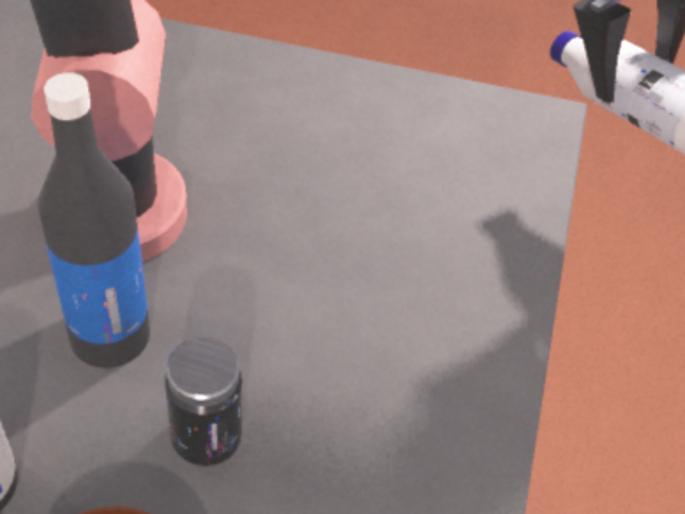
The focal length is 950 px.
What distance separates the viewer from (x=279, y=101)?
1.090m

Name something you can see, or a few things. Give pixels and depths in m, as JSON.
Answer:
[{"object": "bottle", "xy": [659, 98], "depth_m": 0.813}, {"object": "jar", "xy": [203, 401], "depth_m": 0.712}]

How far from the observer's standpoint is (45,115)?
2.538 ft

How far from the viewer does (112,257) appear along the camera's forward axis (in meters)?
0.732

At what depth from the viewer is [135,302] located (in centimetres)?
79.9

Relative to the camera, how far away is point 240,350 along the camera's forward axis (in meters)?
0.871
